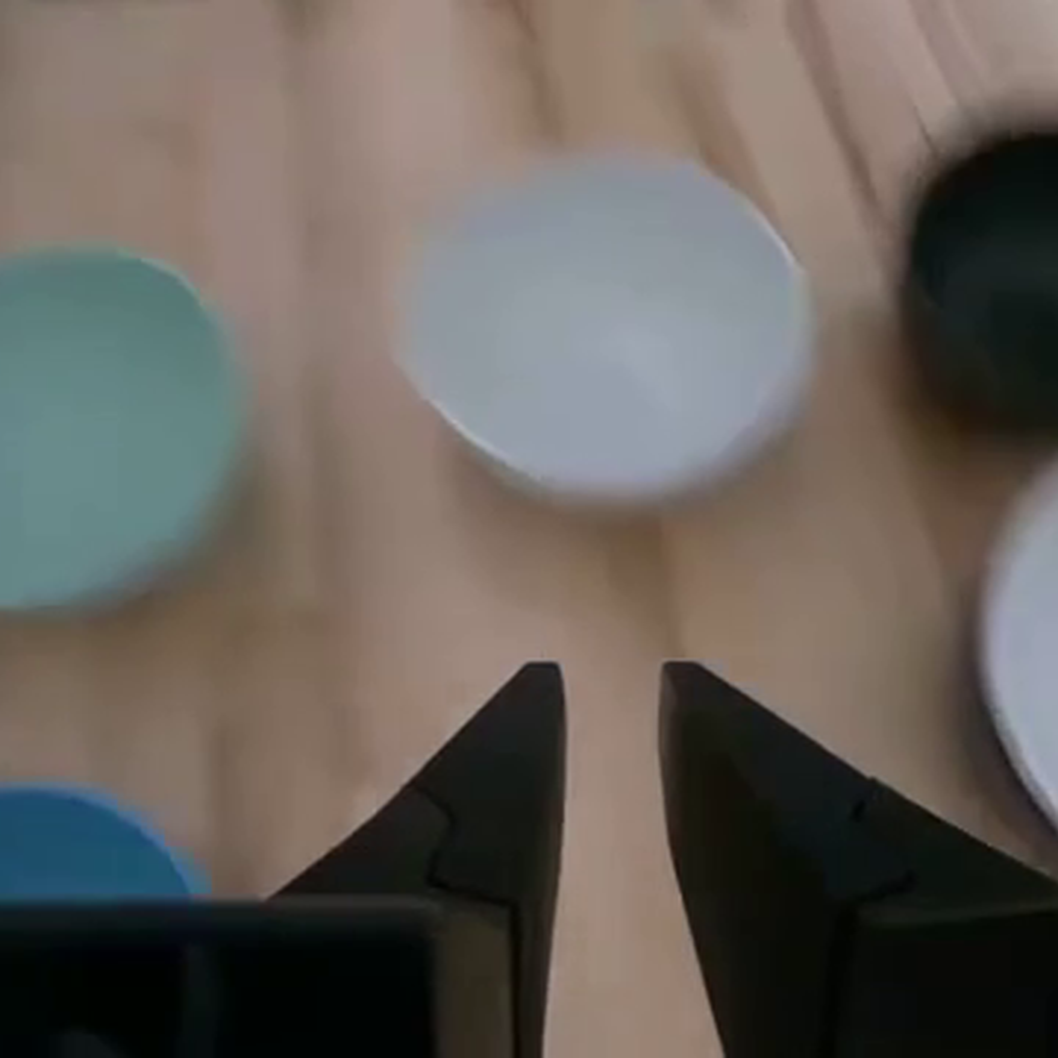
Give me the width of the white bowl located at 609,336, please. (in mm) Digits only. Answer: 147
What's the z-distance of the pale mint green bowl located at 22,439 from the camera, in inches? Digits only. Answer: 15.4
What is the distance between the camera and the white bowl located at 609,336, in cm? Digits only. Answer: 41.3
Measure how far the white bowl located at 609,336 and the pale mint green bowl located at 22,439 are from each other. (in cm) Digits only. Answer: 24.9
